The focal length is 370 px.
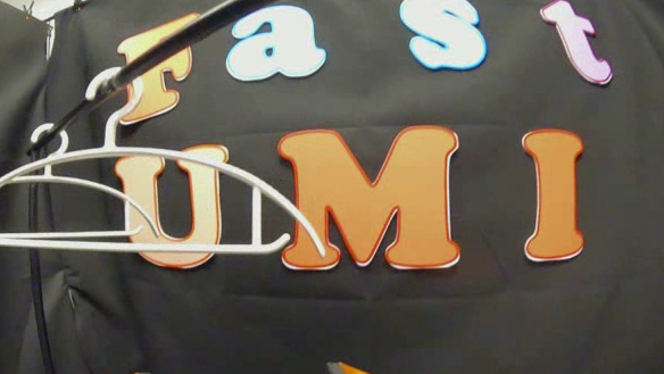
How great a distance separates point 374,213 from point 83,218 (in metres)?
0.845

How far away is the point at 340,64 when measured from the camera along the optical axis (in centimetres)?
80.9

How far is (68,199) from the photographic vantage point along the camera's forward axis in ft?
2.979

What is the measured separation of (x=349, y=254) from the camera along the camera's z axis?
790 millimetres

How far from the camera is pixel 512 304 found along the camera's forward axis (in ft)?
2.456

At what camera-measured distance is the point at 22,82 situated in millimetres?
774

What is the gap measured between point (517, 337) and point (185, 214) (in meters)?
0.891

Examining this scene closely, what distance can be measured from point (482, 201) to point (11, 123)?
1241mm

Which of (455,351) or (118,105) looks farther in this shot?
(118,105)

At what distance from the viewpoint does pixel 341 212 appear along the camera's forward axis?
2.586ft

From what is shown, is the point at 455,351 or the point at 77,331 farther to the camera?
the point at 77,331

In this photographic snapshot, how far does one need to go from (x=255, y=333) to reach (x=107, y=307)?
492mm

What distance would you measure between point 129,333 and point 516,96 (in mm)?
1265

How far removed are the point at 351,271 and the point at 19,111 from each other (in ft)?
3.453

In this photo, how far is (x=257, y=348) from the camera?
2.663 feet

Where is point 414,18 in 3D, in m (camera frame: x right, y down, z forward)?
(0.227, -0.458, 0.796)

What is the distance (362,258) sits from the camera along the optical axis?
0.783 metres

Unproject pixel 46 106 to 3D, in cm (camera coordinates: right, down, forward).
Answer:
(-87.0, -32.5, 87.0)

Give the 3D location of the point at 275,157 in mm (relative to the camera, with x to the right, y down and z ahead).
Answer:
(-124, -75, 808)

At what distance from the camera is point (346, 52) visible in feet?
2.660

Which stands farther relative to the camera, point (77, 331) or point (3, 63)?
point (77, 331)
